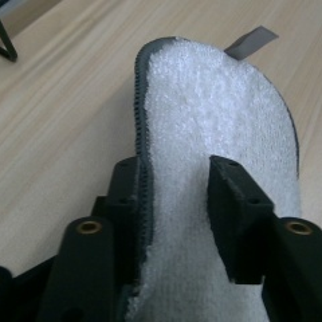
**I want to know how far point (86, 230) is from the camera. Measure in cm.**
6.9 cm

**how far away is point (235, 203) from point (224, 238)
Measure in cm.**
1.4 cm

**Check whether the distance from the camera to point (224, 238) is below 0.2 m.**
yes

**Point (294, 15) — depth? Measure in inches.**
8.5 in

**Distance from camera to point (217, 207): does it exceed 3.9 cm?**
yes

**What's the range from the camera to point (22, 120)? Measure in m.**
0.155 m

